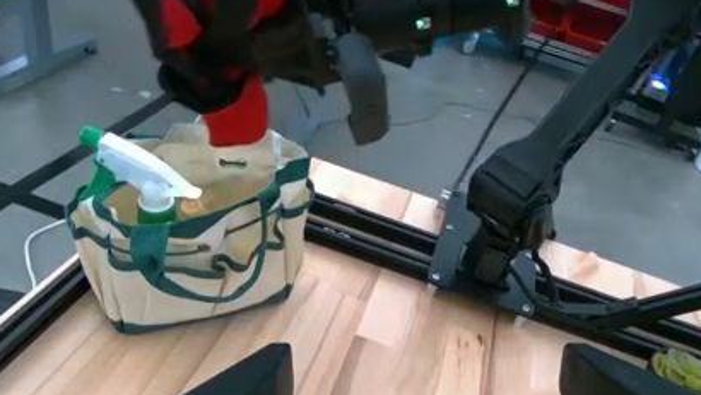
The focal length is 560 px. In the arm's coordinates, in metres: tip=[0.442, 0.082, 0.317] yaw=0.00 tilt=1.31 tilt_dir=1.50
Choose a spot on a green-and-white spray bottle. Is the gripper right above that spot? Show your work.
Green-and-white spray bottle: at (141, 175)
Going straight down, the gripper lands: below the image
Gap right in the image ≈ -0.165 m
Gap up in the image ≈ 0.309 m
Image right, in the arm's axes = (cos(yaw), sin(yaw)) = (cos(0.00), sin(0.00)) = (1.000, 0.000)
Image up, in the arm's axes = (-sin(yaw), cos(yaw)) = (0.000, 1.000)
Move = gap right × image right + gap up × image up = -0.165 × (1.000, 0.000) + 0.309 × (0.000, 1.000) = (-0.165, 0.309) m
Goal = tip + move = (0.442, 0.082) + (-0.165, 0.309) = (0.277, 0.391) m
Distance to move = √((-0.165)² + 0.309²) = 0.350 m
Lined up (within 0.02 m)? 0.350 ≥ 0.02, so no
